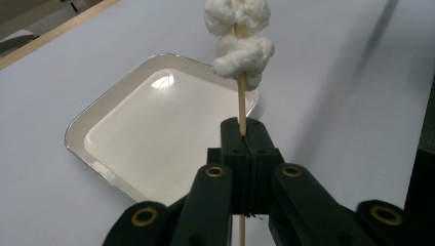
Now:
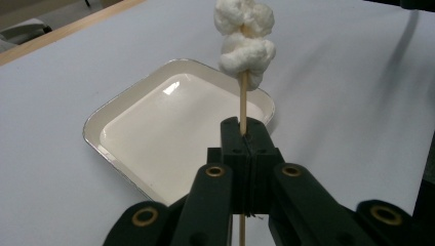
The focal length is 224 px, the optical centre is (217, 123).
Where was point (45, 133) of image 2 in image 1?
[29, 144]
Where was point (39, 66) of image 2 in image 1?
[20, 76]
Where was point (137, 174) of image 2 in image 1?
[123, 178]
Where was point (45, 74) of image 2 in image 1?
[27, 84]
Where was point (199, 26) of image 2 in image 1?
[180, 18]
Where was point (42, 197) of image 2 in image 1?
[28, 210]
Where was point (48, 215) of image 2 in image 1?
[35, 228]
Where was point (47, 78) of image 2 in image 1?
[29, 88]
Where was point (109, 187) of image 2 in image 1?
[95, 193]
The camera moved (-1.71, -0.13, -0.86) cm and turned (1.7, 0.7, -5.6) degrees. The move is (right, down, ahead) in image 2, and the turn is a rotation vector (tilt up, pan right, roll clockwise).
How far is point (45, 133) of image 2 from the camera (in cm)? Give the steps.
Same point in image 1: (29, 144)
Lens distortion: small
With the camera's turn undone = (29, 144) rotated by (-1.7, -0.7, 5.6) degrees = (22, 132)
Shift in x = 22 − 45 = -23 px
Pixels from centre = 22 − 217 = -195 px
Depth = (focal length × move right − pixels from centre × move ahead) ÷ shift = (224 × (-1.71) − (-195) × (-0.86)) ÷ (-23) = (-383.04 − 167.7) ÷ (-23) = -550.74 ÷ (-23) = 23.9 cm
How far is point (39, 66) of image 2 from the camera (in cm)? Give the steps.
Same point in image 1: (20, 76)
Lens distortion: small
With the camera's turn undone = (20, 76) rotated by (-1.7, -0.7, 5.6) degrees = (22, 63)
Shift in x = 22 − 39 = -17 px
Pixels from centre = 22 − 217 = -195 px
Depth = (focal length × move right − pixels from centre × move ahead) ÷ shift = (224 × (-1.71) − (-195) × (-0.86)) ÷ (-17) = (-383.04 − 167.7) ÷ (-17) = -550.74 ÷ (-17) = 32.4 cm
